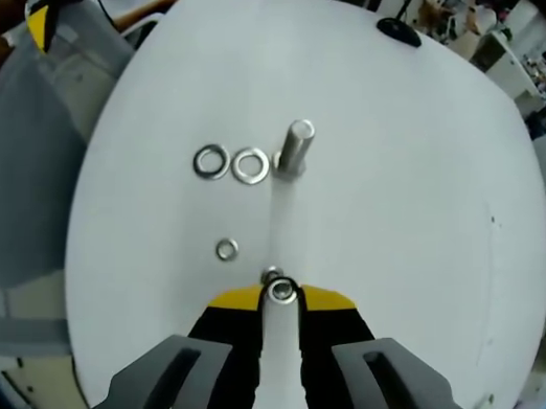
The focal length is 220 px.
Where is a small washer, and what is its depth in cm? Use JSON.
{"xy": [249, 152], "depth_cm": 20.8}
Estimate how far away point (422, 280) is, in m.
0.188
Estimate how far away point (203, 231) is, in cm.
18.2
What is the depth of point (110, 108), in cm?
21.1
